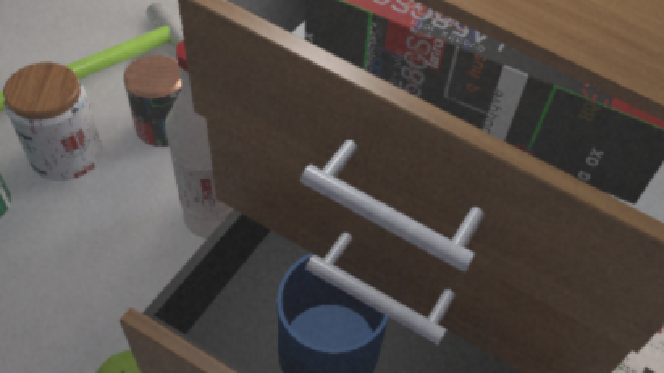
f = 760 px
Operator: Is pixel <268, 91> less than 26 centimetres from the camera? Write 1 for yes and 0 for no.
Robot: 0
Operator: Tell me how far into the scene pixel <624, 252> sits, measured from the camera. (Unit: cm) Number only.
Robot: 36
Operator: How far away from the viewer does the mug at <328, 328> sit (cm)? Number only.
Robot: 66
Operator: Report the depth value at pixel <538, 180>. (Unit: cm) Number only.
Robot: 36
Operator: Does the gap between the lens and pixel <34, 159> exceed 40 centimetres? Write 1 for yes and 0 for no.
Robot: 1
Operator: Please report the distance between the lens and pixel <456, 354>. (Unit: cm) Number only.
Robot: 65
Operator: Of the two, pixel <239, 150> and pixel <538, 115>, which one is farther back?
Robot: pixel <239, 150>
